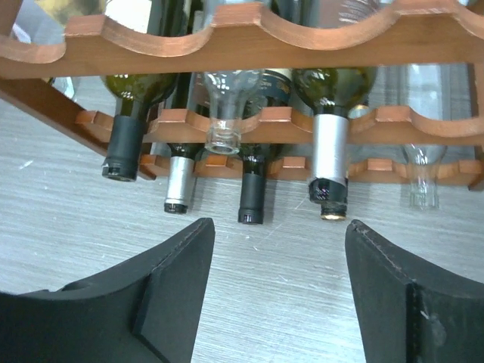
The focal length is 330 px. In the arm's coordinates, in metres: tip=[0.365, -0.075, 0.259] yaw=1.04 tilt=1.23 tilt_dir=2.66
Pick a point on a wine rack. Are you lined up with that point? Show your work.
Wine rack: at (423, 30)
Spot straight below the gripper: (312, 274)
Offset right in the image ≈ 0.076 m
Offset up in the image ≈ 0.094 m
Image right, in the arm's axes = (cos(yaw), sin(yaw)) = (cos(1.04), sin(1.04)) = (0.506, 0.862)
Image up, in the arm's axes = (-sin(yaw), cos(yaw)) = (-0.862, 0.506)
Move = offset right × image right + offset up × image up = 0.076 × (0.506, 0.862) + 0.094 × (-0.862, 0.506) = (-0.043, 0.113) m
New position = tip + move = (0.365, -0.075) + (-0.043, 0.113) = (0.322, 0.038) m
Length of the move = √((-0.043)² + 0.113²) = 0.121 m
Lined up (within 0.02 m)? 0.121 ≥ 0.02, so no
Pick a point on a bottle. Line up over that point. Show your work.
Bottle: at (155, 17)
Spot straight below the gripper: (312, 274)
Offset right in the image ≈ -0.125 m
Offset up in the image ≈ 0.215 m
Image right, in the arm's axes = (cos(yaw), sin(yaw)) = (cos(1.04), sin(1.04)) = (0.506, 0.862)
Image up, in the arm's axes = (-sin(yaw), cos(yaw)) = (-0.862, 0.506)
Move = offset right × image right + offset up × image up = -0.125 × (0.506, 0.862) + 0.215 × (-0.862, 0.506) = (-0.249, 0.001) m
New position = tip + move = (0.365, -0.075) + (-0.249, 0.001) = (0.116, -0.074) m
Length of the move = √((-0.249)² + 0.001²) = 0.249 m
Lined up already (within 0.02 m)? 0.249 ≥ 0.02, so no
